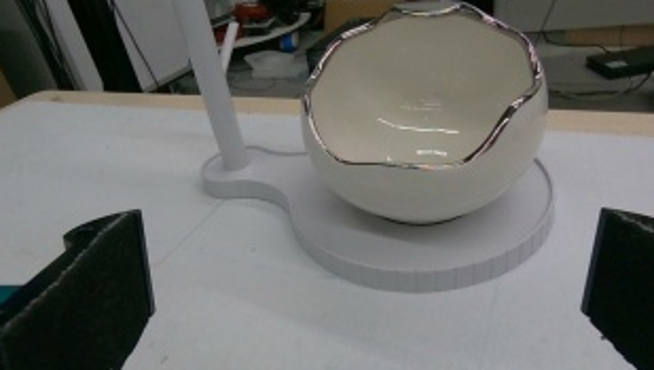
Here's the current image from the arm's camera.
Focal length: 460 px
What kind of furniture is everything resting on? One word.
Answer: Table
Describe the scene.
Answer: A glossy off-white bowl with a wavy, silver-coloured rim sits on a round white base with an upright post beside it. The base rests on a white surface, with two dark gripper fingers at the left and right edges. Behind it is a cluttered area with cables and assorted items.
The white stand at x=420, y=250 or pixel x=267, y=66: which one is nearer the camera? Reply in plain English.
Answer: The white stand at x=420, y=250 is in front.
Distance between the white stand at x=420, y=250 and pixel x=564, y=301 please
Reply in plain English.
Answer: I'd say 2.9 in.
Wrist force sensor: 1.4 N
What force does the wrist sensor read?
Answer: 1.4 N
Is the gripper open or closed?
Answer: It is open.
